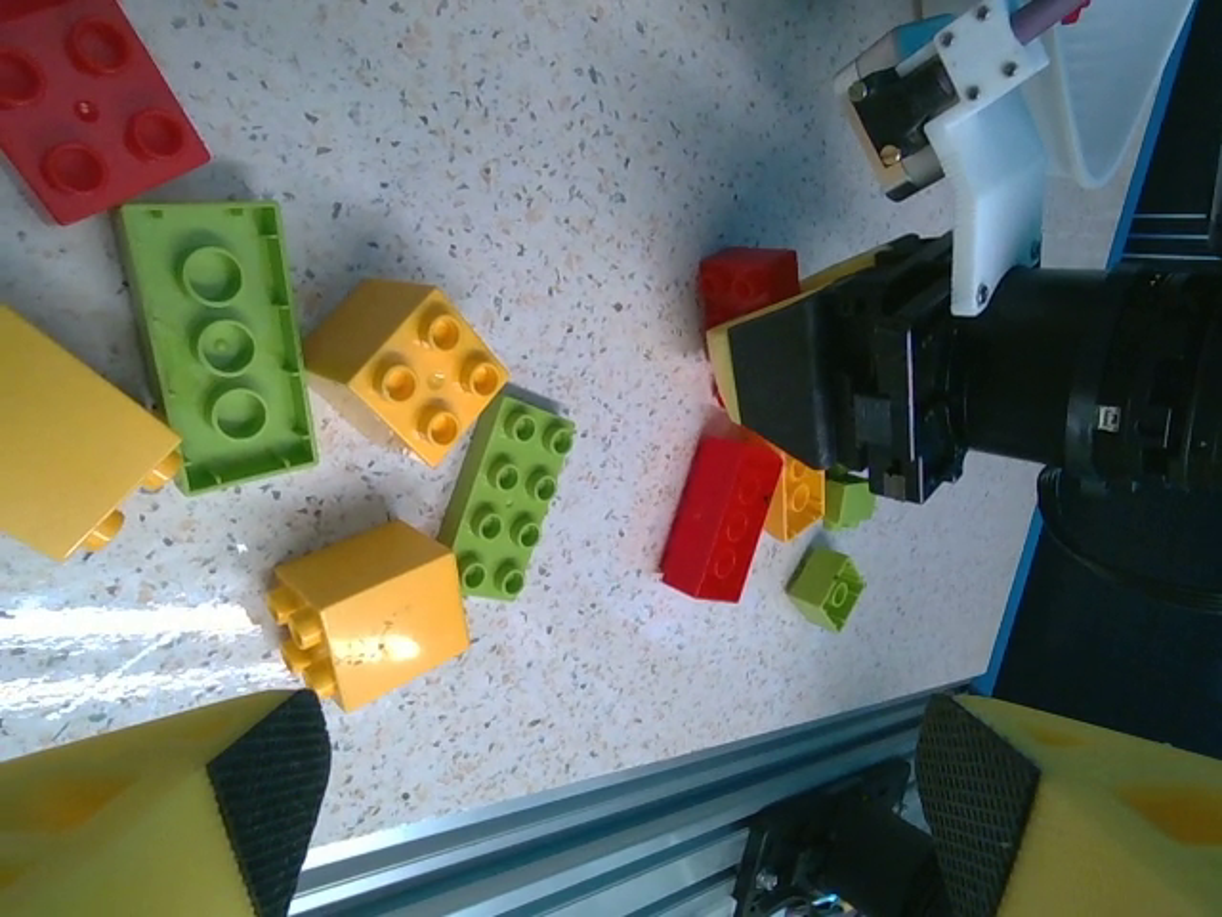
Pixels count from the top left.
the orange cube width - 2in
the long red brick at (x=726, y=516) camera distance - 12in
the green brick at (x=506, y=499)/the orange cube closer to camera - the orange cube
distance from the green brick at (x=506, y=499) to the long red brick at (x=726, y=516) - 4in
